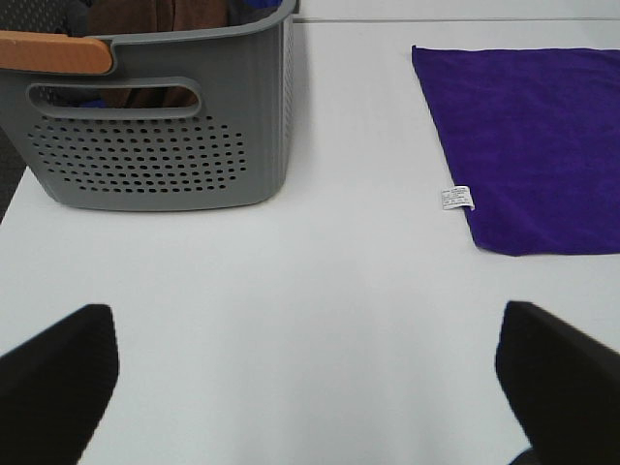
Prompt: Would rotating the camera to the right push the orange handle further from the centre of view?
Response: yes

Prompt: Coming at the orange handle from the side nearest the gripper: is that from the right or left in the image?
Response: right

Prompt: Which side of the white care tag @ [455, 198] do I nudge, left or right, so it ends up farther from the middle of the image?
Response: left

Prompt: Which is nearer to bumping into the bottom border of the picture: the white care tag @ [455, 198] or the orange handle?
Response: the white care tag

